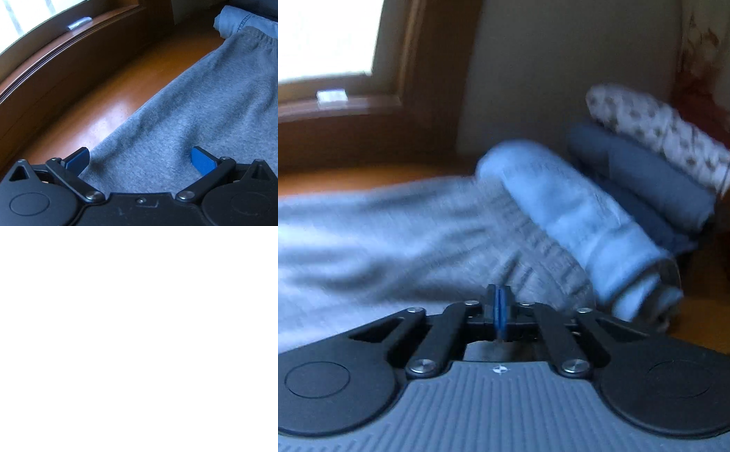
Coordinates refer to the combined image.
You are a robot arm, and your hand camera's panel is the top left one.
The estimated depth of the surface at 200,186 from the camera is 6.5 cm.
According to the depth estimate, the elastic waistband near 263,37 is 21.4 cm from the camera.
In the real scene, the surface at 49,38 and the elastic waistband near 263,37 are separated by 44.1 cm, point to point.
